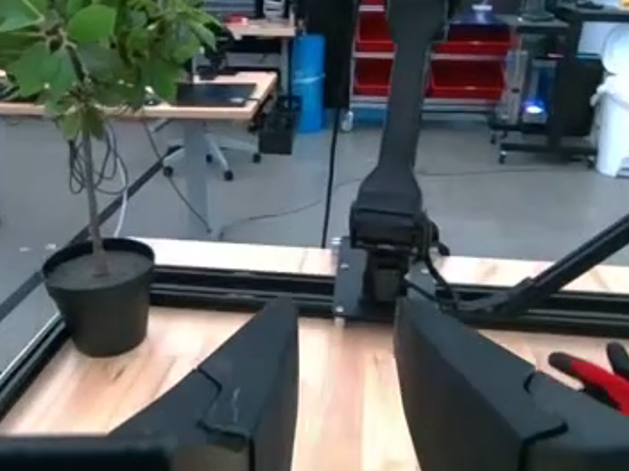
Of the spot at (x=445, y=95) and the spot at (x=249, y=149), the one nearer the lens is the spot at (x=249, y=149).
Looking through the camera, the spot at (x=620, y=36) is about 3.57m away.
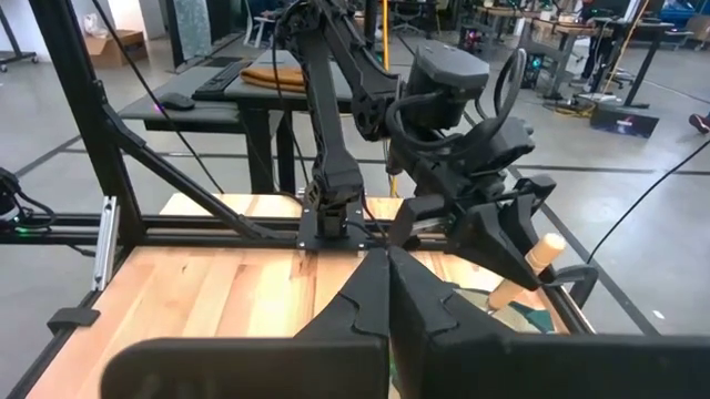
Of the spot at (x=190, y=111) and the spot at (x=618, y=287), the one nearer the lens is the spot at (x=190, y=111).
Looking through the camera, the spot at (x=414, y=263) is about 0.09m away.
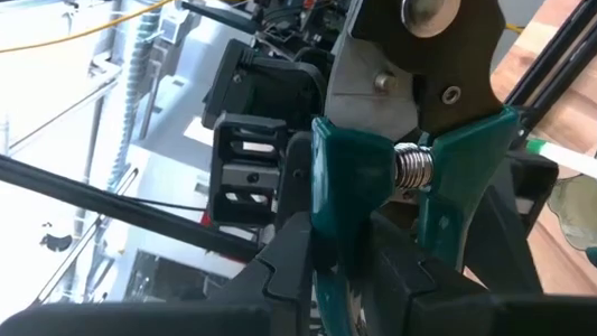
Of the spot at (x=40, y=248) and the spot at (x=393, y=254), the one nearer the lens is the spot at (x=393, y=254).
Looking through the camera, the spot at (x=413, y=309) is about 0.06m away.
